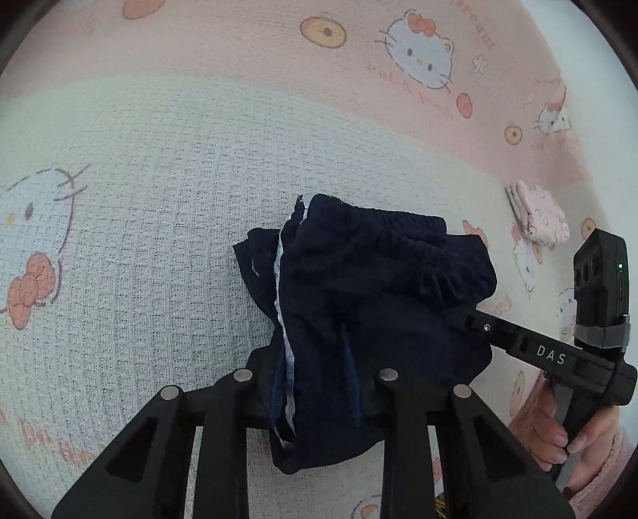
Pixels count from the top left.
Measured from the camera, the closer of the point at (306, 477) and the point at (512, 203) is the point at (306, 477).
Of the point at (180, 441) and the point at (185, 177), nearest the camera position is the point at (180, 441).
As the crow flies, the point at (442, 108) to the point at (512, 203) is 0.221 m.
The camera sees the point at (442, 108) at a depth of 0.336 m.
